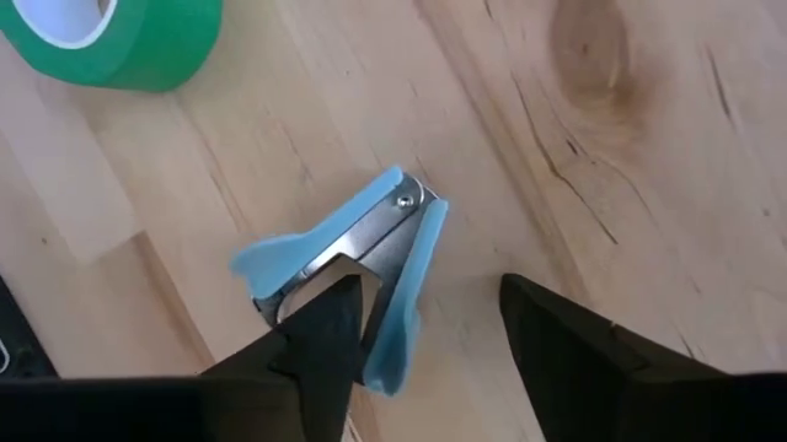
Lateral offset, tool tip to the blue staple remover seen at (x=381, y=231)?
Left: 15 millimeters
